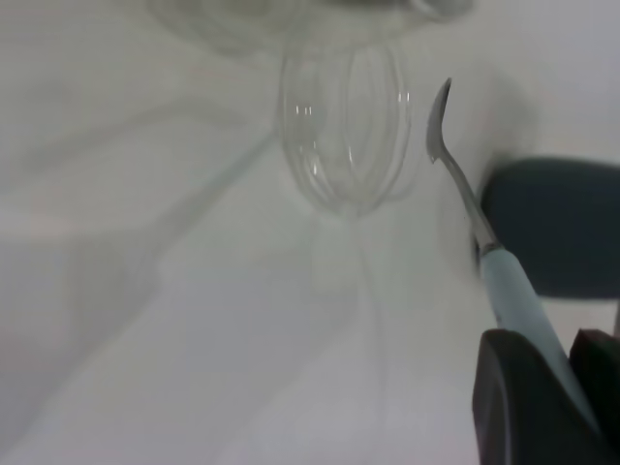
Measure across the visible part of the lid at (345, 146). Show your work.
Real size ~ 7.3 cm
Edge pixels: (340, 53), (350, 215)
Size in the image = sqrt((350 - 340)**2 + (215 - 53)**2) = 162 px
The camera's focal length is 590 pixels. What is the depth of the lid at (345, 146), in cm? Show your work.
Distance = focal length * real size / size in the image = 590 * 7.3 / 162 = 26.6 cm
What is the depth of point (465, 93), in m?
0.364
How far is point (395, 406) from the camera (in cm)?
33.6
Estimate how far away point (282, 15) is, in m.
0.229
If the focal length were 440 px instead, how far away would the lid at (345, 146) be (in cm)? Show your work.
Distance = focal length * real size / size in the image = 440 * 7.3 / 162 = 19.8 cm
